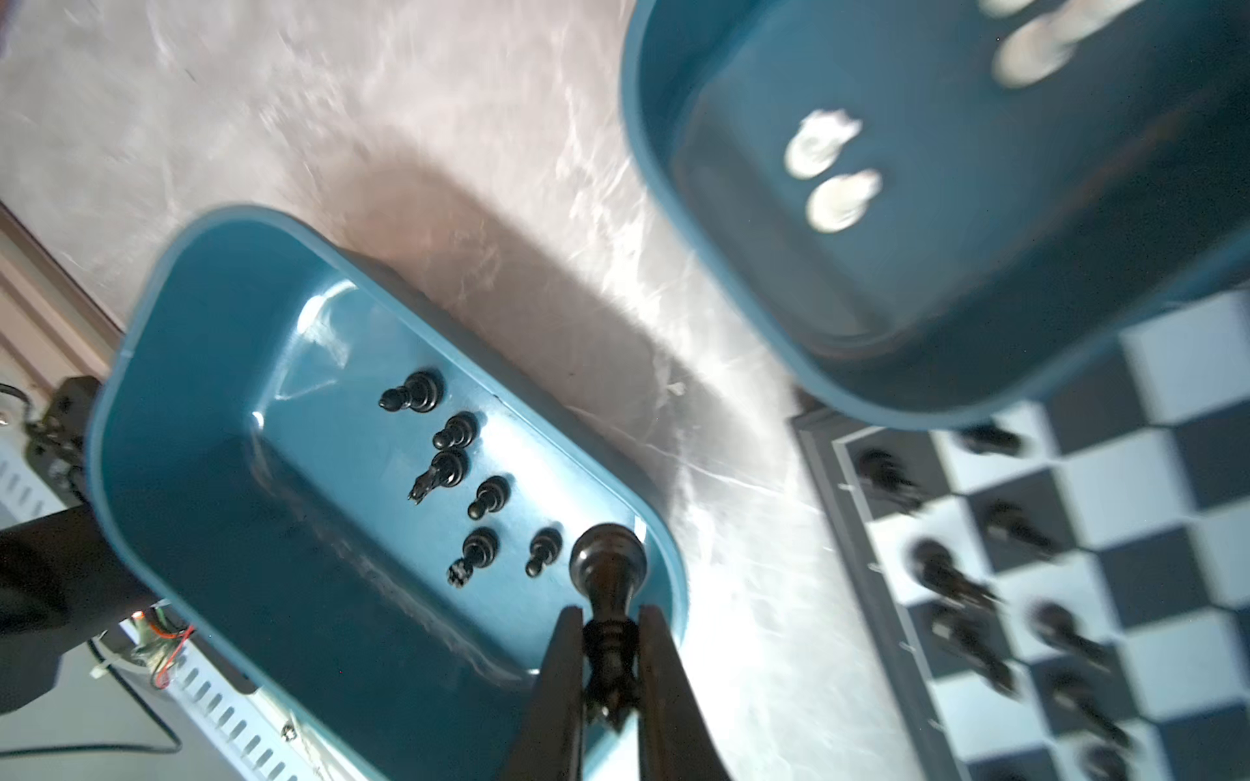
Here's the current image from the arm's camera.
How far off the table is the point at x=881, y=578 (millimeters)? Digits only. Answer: 21
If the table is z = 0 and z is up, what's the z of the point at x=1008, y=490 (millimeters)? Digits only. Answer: 21
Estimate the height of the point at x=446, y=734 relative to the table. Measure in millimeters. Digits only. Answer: 41
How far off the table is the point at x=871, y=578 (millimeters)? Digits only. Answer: 21
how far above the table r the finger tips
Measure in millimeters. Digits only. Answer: 124
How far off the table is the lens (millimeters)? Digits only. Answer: 210
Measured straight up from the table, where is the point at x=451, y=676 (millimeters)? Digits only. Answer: 19
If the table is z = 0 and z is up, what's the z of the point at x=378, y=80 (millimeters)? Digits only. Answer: 0
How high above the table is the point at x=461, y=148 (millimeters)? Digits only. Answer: 0
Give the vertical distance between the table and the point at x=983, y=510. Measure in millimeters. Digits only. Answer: 21
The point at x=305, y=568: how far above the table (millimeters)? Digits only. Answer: 23
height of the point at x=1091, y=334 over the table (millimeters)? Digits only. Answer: 67
